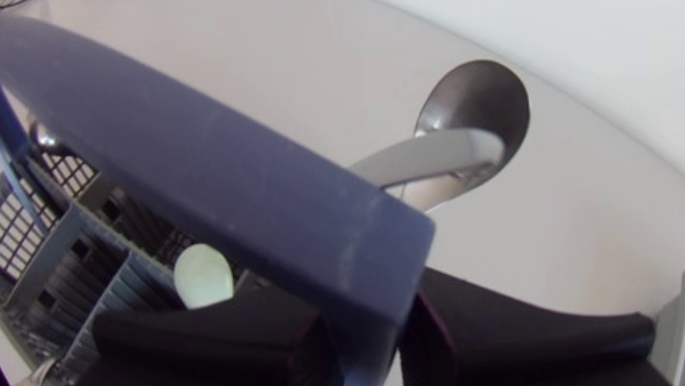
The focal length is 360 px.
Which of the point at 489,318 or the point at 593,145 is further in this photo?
the point at 593,145

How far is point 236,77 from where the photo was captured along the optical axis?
1.248 ft

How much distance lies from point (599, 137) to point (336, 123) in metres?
0.348

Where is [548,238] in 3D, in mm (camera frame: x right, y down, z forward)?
(188, 44, 293)

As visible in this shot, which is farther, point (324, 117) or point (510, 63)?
point (510, 63)

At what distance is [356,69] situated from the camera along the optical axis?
40.7 centimetres

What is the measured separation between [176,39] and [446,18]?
39.7cm

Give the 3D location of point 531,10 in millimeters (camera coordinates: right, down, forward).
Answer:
(257, -252, 405)

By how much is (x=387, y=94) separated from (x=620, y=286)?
318 mm

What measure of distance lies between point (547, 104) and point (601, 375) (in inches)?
18.32

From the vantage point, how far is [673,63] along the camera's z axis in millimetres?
309

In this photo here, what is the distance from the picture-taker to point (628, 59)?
355mm

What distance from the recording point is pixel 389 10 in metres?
0.512

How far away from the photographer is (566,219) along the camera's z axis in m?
0.307

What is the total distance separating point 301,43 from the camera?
1.405 ft

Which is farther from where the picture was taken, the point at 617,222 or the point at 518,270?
the point at 617,222

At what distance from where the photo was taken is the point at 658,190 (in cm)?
34.6
